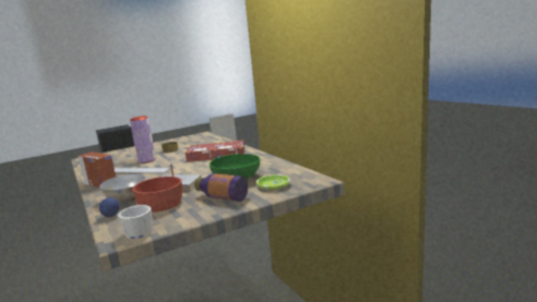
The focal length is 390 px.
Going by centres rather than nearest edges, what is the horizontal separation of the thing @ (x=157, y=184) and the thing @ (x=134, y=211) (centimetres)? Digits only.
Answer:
13.1
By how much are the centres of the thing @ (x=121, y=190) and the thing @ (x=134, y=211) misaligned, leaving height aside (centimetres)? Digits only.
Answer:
20.1
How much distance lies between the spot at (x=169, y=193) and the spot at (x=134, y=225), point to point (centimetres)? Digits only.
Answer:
12.5
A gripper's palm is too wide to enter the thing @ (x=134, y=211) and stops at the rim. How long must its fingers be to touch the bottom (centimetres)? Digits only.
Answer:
3.9
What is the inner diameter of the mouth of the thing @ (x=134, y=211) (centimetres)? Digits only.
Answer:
4.9
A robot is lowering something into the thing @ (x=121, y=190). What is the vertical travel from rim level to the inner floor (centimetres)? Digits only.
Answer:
3.3
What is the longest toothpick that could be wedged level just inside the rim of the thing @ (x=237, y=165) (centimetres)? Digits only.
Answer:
11.6
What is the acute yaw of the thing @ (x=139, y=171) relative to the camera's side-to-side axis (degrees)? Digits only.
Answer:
15
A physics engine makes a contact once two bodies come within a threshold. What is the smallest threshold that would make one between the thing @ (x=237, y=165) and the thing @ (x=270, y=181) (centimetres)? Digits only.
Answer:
2.4
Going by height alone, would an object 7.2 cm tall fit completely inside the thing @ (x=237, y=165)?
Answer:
no
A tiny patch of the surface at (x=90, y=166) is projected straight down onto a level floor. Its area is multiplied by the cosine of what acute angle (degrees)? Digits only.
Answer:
90
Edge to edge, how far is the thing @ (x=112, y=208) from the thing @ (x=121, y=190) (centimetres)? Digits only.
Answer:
3.0
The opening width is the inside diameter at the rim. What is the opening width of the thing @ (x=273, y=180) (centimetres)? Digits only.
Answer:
6.6
